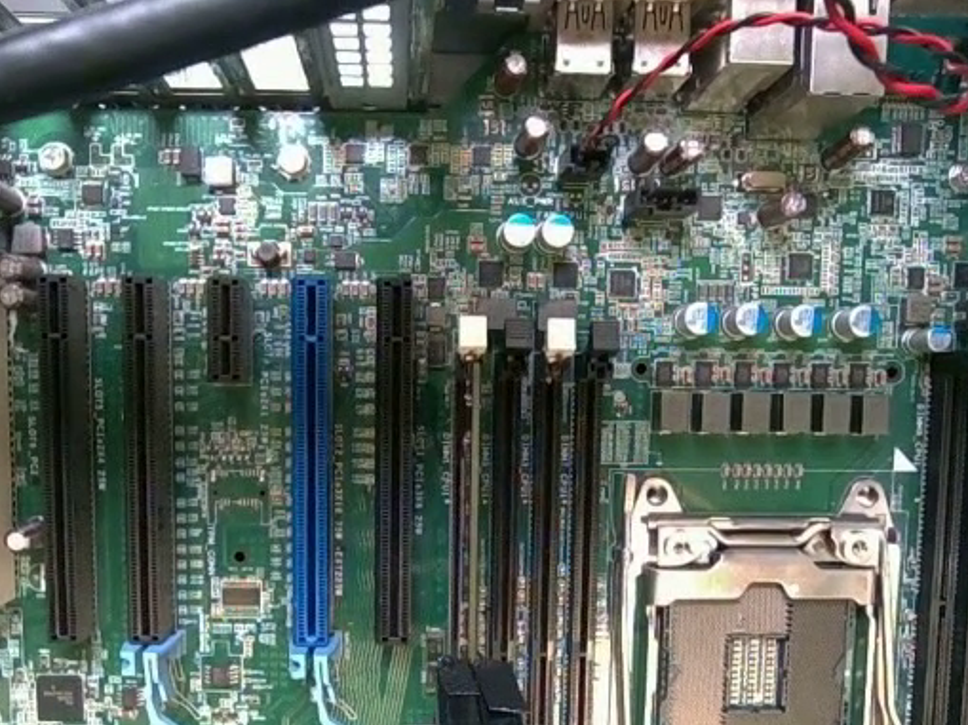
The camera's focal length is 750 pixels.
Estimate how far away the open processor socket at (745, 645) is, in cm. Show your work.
Actual size ≈ 7.4 cm
Opposite edges: (618, 644), (890, 647)
Size in pixels = √((890 − 618)² + (647 − 644)²) = 272 px
Depth = focal length × actual size / size in pixels = 750 × 7.4 / 272 = 20.4 cm
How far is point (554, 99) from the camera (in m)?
0.186
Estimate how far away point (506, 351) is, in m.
0.176
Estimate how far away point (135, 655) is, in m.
0.182
